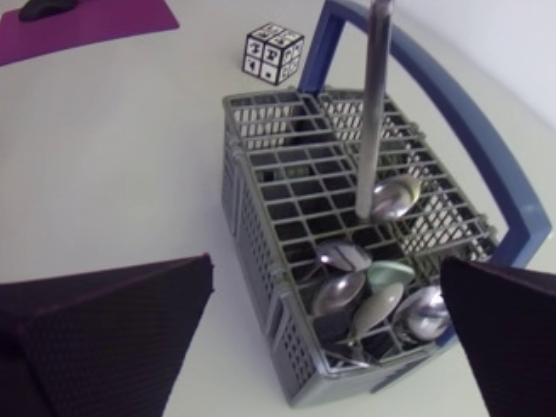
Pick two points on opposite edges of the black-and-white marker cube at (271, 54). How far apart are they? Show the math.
True size ≈ 8.3 cm
Edge pixels: (262, 81), (282, 26)
Apparent size = √((282 - 262)² + (81 - 26)²) = 59 px
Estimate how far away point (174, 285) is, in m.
0.08
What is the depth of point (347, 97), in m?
0.33
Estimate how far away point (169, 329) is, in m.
0.08
